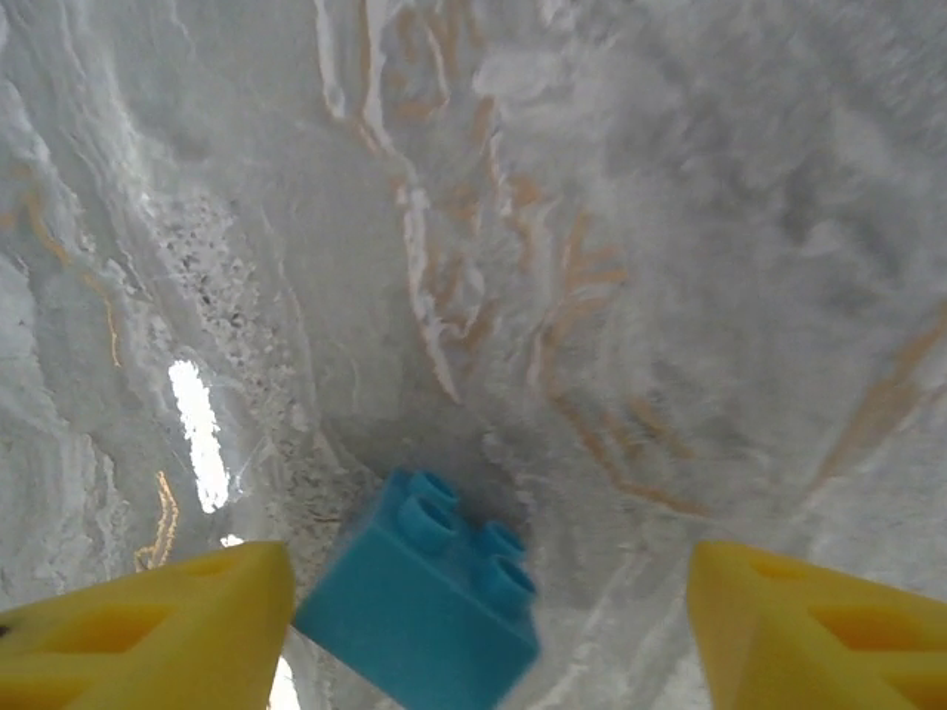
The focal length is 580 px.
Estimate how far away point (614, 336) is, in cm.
11.3
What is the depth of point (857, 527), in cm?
11.8
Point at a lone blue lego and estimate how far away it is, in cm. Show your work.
Position in the image: (422, 592)
Edge pixels: (349, 540), (525, 670)
Size in the image = √((525 - 349)² + (670 - 540)²) = 219 px
Real size ≈ 3.2 cm
Distance = focal length · real size / size in the image = 580 · 3.2 / 219 = 8.5 cm
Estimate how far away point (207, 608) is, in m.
0.068
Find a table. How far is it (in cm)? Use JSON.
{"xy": [666, 222], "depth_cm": 11.3}
